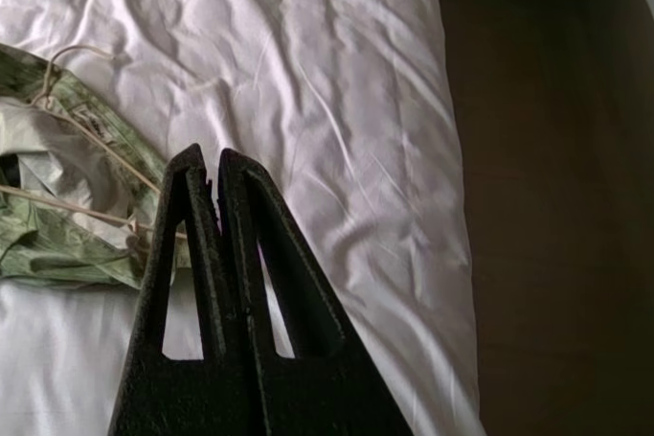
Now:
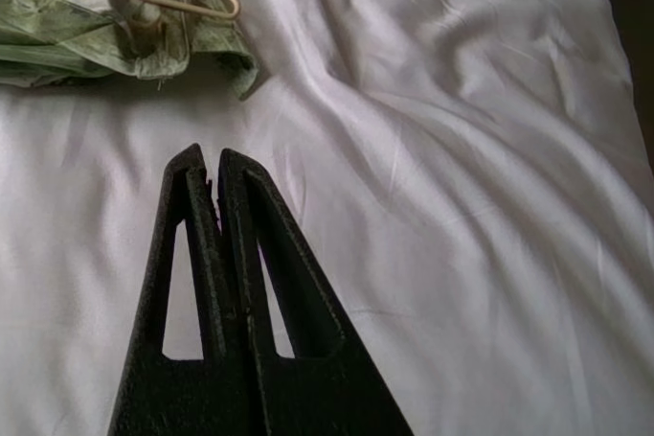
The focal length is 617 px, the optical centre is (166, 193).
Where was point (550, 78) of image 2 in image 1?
[407, 270]
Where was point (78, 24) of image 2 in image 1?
[107, 255]
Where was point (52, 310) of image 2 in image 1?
out of view
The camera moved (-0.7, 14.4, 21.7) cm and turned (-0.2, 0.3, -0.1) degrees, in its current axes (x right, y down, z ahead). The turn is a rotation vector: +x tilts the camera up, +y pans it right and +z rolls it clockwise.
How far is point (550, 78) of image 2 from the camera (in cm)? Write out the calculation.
Match in image 1: (407, 270)
Lens distortion: small
Corrected for the turn = (407, 270) rotated by (0.2, -0.3, 0.1) degrees = (403, 268)
Shift in y = 268 - 78 = 190 px
Pixels from centre = 268 - 193 = 75 px
Depth = (focal length × move down - pixels from centre × move ahead) / shift = (617 × 14.4 - 75 × 21.7) / 190 = (8884.8 - 1627.5) / 190 = 7257.3 / 190 = 38.2 cm
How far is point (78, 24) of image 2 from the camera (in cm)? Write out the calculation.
Match in image 1: (107, 255)
Lens distortion: small
Corrected for the turn = (107, 255) rotated by (0.2, -0.3, 0.1) degrees = (104, 253)
Shift in y = 253 - 24 = 229 px
Pixels from centre = 253 - 193 = 60 px
Depth = (focal length × move down - pixels from centre × move ahead) / shift = (617 × 14.4 - 60 × 21.7) / 229 = (8884.8 - 1302) / 229 = 7582.8 / 229 = 33.1 cm
